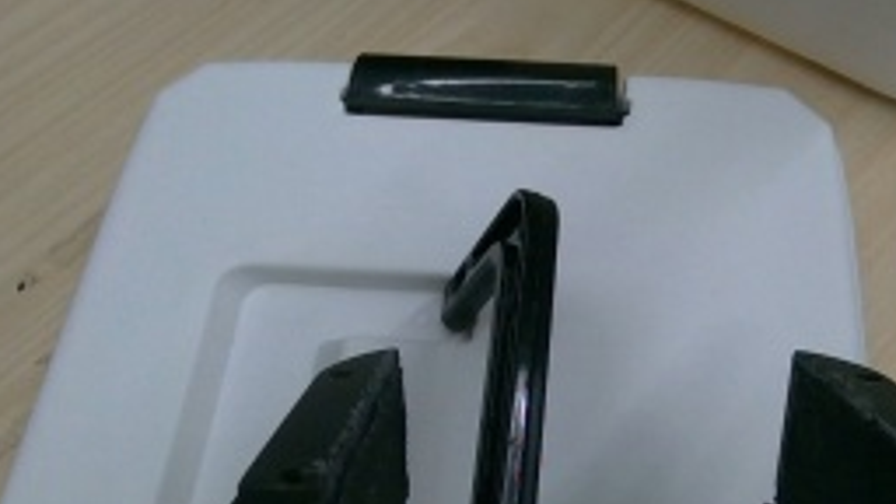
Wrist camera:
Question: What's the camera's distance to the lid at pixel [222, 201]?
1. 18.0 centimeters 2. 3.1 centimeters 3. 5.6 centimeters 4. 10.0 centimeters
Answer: 1

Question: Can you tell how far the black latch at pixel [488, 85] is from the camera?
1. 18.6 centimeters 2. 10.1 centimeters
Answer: 1

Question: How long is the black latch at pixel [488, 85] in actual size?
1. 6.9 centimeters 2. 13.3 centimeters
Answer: 1

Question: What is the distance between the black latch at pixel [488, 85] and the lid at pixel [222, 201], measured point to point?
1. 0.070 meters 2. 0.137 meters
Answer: 1

